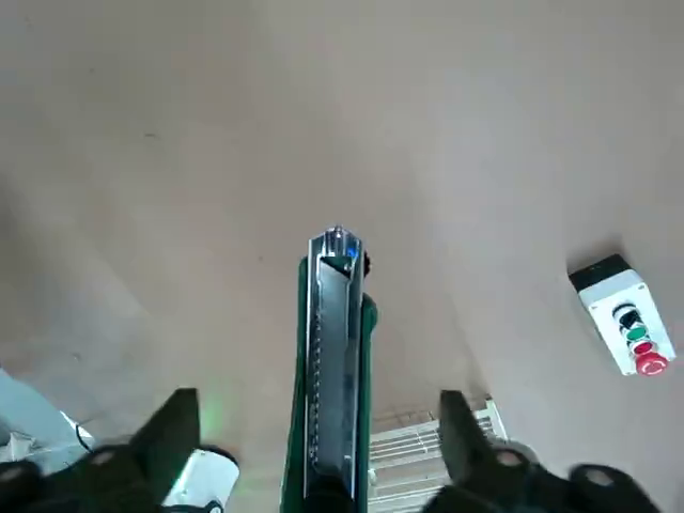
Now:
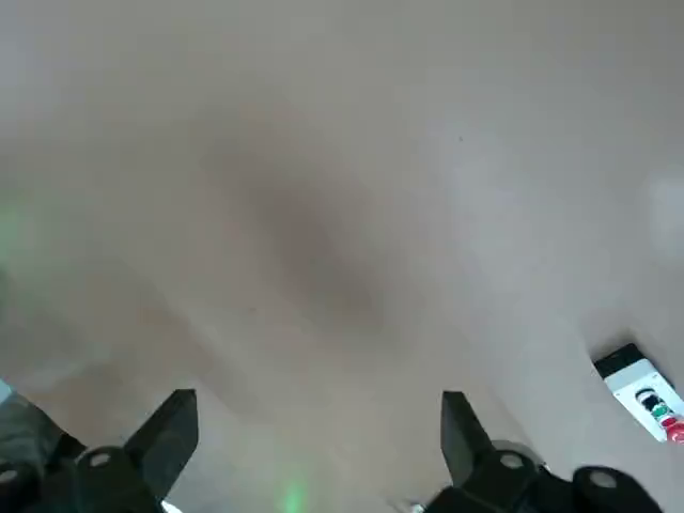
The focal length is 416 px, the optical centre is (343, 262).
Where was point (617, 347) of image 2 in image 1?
[599, 258]
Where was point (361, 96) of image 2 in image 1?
out of view
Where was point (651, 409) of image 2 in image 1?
[629, 328]
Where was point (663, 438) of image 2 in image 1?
[630, 371]
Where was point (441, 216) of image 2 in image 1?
[418, 23]
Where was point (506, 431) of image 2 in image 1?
[453, 352]
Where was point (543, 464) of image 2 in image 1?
[488, 398]
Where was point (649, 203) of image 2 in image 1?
out of view
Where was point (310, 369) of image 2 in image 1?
[227, 238]
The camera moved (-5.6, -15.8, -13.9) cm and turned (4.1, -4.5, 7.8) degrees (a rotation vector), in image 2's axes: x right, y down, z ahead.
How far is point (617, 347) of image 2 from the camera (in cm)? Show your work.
Match in image 1: (599, 258)
Lens distortion: small
With the camera's turn undone = (599, 258) rotated by (-4.1, 4.5, -7.8) degrees = (645, 249)
Disparity in y = 249 - 347 = -98 px
Pixels from centre = 249 - 262 = -13 px
Depth = (focal length × move down - pixels from centre × move ahead) / disparity = (416 × (-15.8) - (-13) × (-13.9)) / (-98) = (-6572.8 - 180.7) / (-98) = -6753.5 / (-98) = 68.9 cm
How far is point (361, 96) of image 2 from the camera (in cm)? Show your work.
Match in image 1: out of view, so can't triangulate
Estimated depth ≈ 48.4 cm
